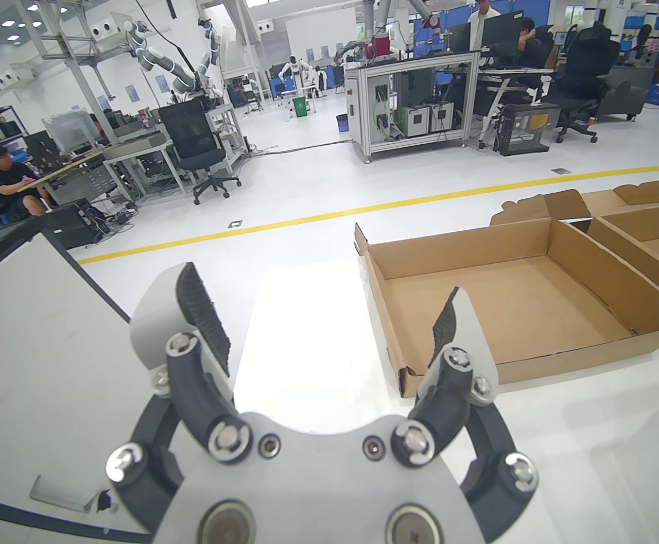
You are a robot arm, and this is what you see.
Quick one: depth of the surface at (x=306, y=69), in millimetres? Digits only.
5729
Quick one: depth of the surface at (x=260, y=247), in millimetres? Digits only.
1946
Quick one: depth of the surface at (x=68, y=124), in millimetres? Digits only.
2936
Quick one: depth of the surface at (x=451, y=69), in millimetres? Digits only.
2803
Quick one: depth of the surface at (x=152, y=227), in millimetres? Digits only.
2635
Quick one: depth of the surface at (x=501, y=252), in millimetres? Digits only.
408
